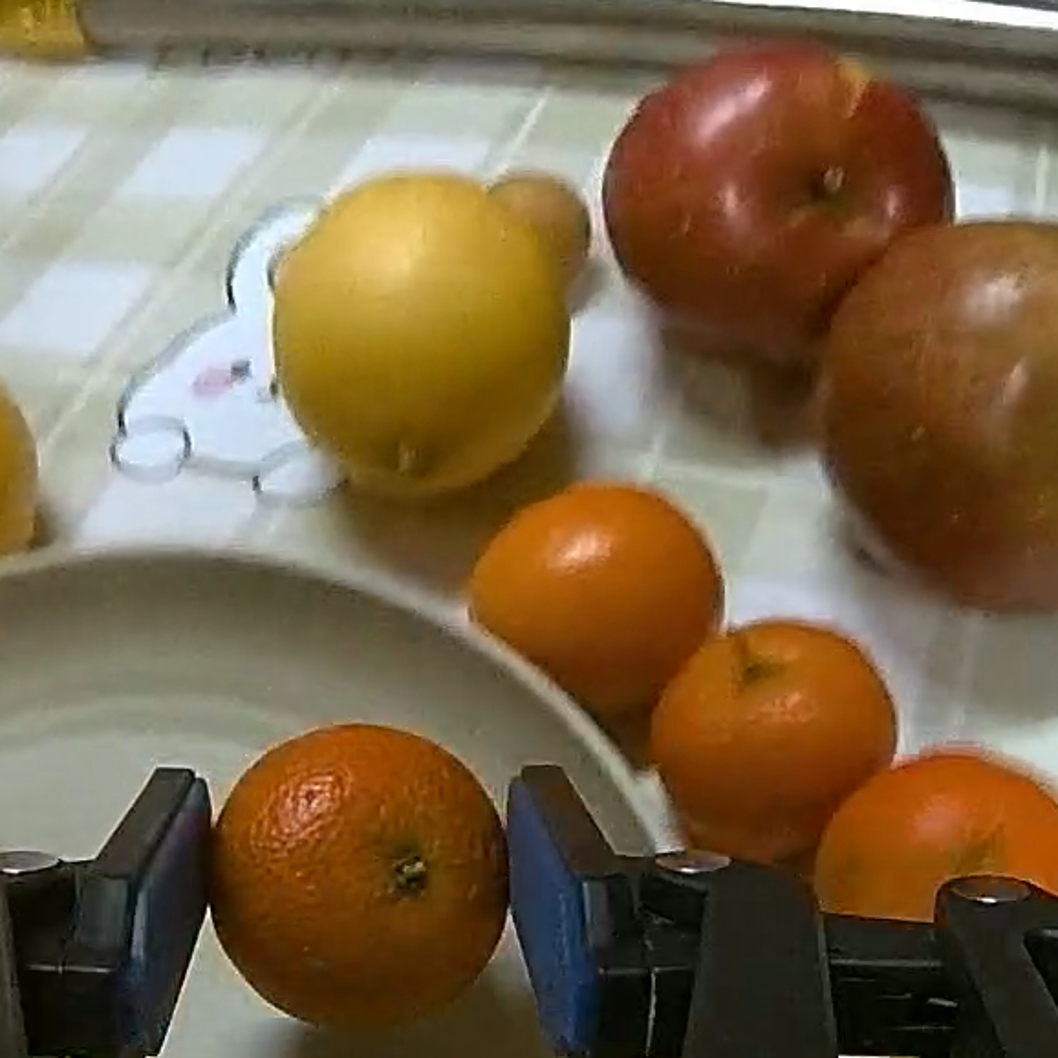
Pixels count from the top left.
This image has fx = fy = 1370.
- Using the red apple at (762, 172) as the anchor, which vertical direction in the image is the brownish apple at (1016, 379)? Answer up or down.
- Down.
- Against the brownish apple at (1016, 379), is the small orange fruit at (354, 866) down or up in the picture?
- Down.
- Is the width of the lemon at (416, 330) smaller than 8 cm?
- Yes.
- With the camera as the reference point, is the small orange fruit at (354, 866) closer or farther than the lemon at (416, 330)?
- Closer.
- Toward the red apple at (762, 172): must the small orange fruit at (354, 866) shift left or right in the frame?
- Right.
